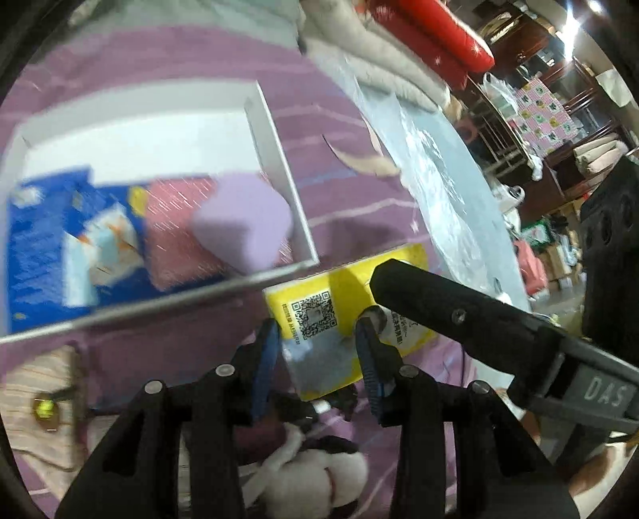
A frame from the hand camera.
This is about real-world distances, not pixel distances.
A straight line from the spot at pixel (204, 173) to the spot at pixel (199, 271) would be 95 millimeters long.
The z-distance from the camera to the spot at pixel (199, 271) is 143 millimeters.
The depth at the spot at pixel (187, 252) is 140 millimeters.
From the viewpoint of this photo, the spot at pixel (271, 105) is 225 millimeters away.
The estimated depth of the spot at pixel (301, 327) from the camera is 121 millimeters.
The photo places the spot at pixel (204, 173) at a depth of 185 millimeters.
In this photo, of the spot at pixel (217, 238) and the spot at pixel (351, 115), the more distant one is the spot at pixel (351, 115).
